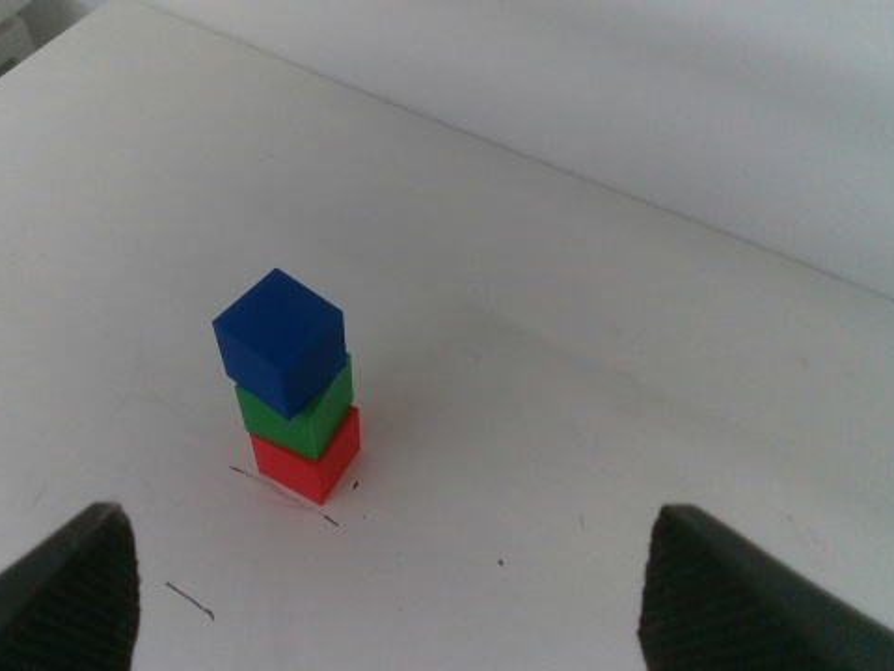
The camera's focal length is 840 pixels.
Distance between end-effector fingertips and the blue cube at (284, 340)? Around 0.318 m.
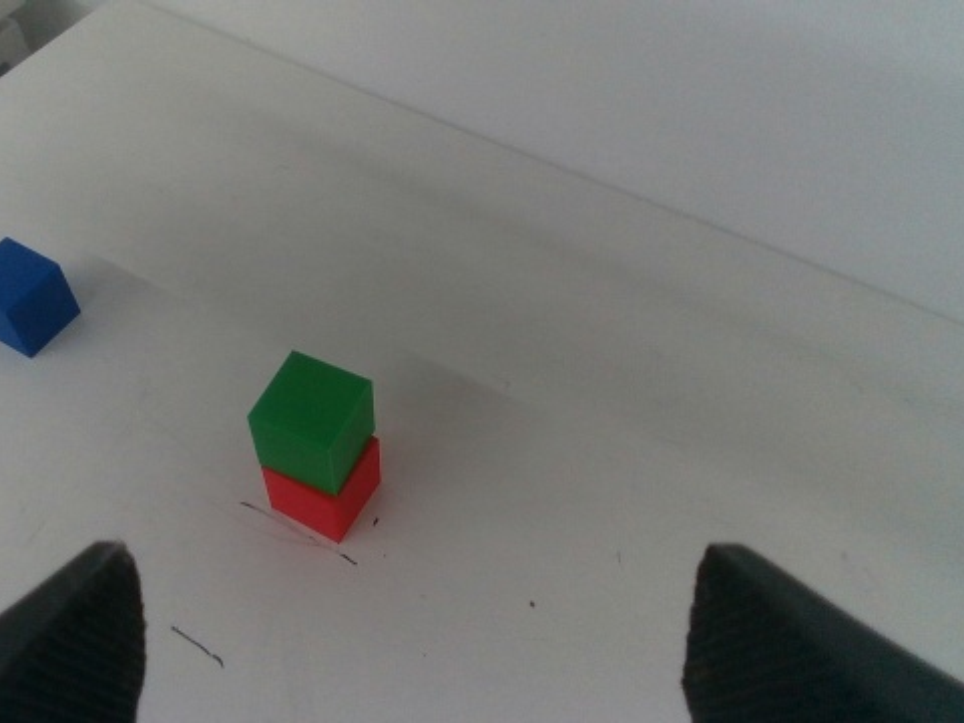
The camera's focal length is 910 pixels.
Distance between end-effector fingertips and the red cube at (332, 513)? Around 0.398 m.
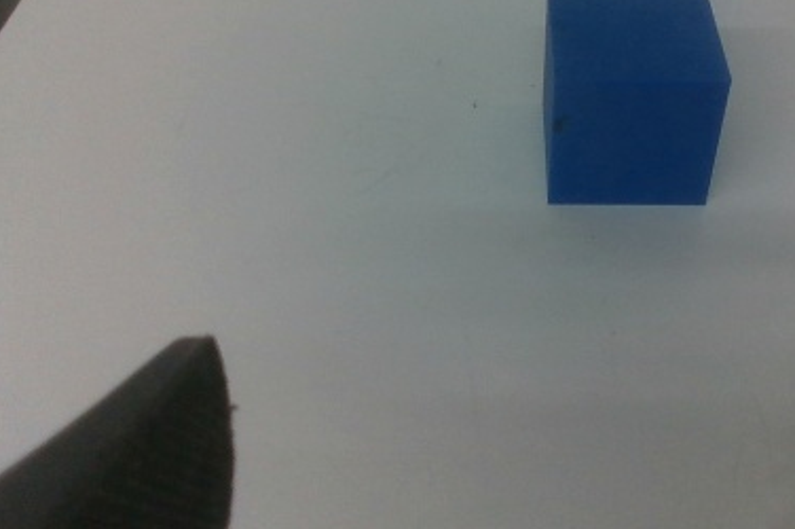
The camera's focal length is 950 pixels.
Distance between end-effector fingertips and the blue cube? Around 0.149 m.
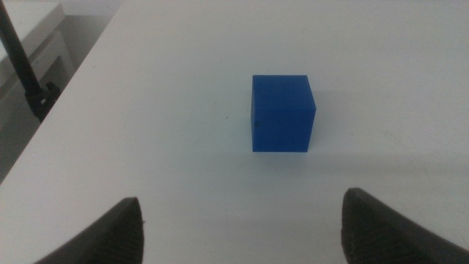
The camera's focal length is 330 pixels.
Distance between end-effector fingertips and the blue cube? Around 0.150 m.
